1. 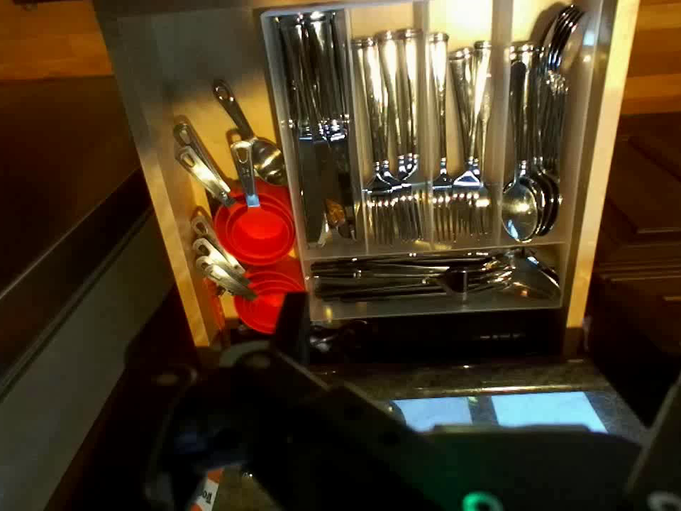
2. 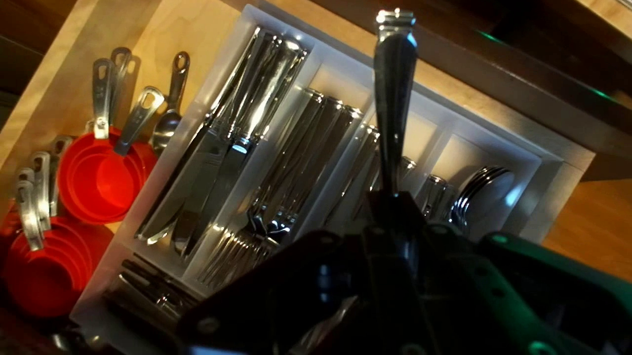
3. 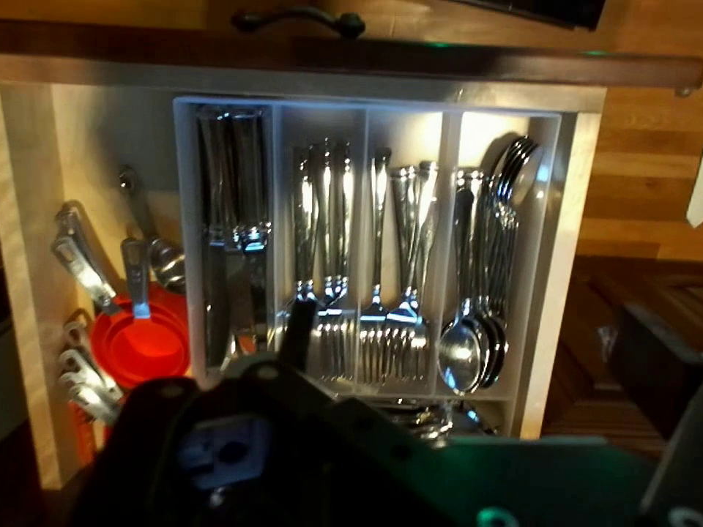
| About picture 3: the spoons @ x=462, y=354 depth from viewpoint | 47.7 cm |
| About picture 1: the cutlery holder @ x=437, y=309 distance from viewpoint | 59.4 cm |
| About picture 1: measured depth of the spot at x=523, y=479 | 8.2 cm |
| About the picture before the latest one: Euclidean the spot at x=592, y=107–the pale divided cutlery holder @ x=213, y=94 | 32.3 cm |
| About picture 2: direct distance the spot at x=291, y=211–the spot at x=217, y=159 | 8.9 cm |
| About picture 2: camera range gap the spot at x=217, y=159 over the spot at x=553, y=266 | 25.1 cm |
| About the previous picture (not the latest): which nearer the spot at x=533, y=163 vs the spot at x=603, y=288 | the spot at x=603, y=288 |
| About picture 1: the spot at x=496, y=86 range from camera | 49.7 cm |
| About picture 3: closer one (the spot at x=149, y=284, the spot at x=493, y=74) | the spot at x=493, y=74 |
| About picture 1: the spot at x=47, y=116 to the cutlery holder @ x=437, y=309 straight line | 71.3 cm |
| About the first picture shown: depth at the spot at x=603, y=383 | 50.6 cm |
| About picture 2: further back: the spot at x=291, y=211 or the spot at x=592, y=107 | the spot at x=291, y=211 |
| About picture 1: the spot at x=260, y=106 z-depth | 52.6 cm |
